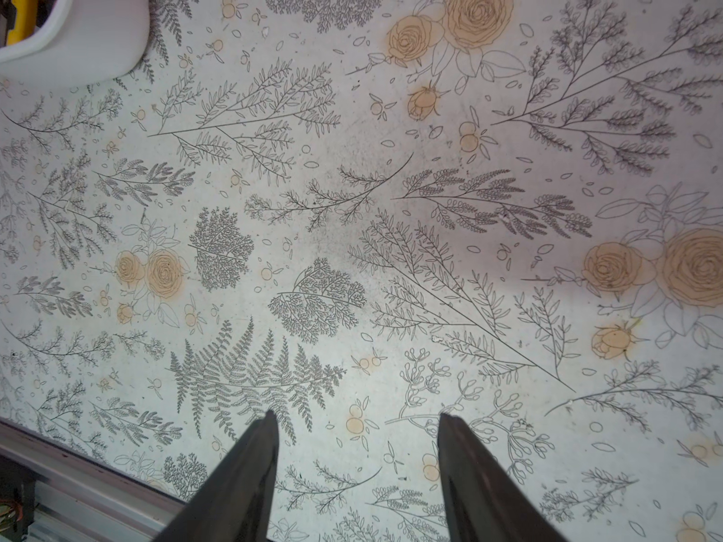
[INFO] the surface at <118, 191> depth value: 265 mm
[INFO] measured distance the surface at <523, 414> to the surface at <118, 191>: 359 mm
[INFO] the surface at <523, 414> camera distance: 193 mm
[INFO] distance between the surface at <250, 30> and the surface at <447, 436>: 274 mm
[INFO] the surface at <163, 46> depth value: 243 mm
[INFO] sensor-to-surface at <250, 30> distance: 223 mm
[INFO] the surface at <63, 248> z-depth: 286 mm
[INFO] distance from the surface at <501, 348> to the surface at <163, 46>: 337 mm
